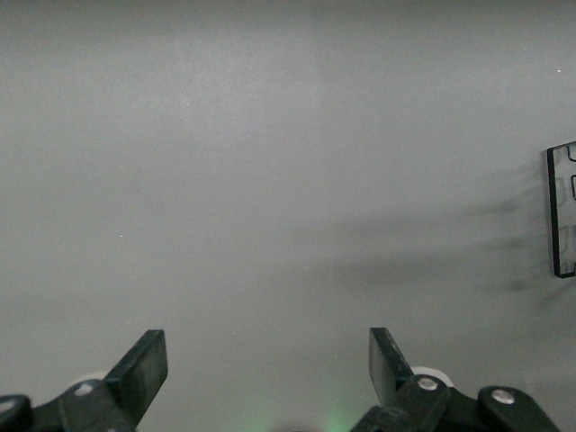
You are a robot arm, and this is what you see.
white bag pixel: White bag not visible
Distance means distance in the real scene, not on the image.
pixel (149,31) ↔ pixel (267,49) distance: 182 millimeters
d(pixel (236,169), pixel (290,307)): 260 millimeters
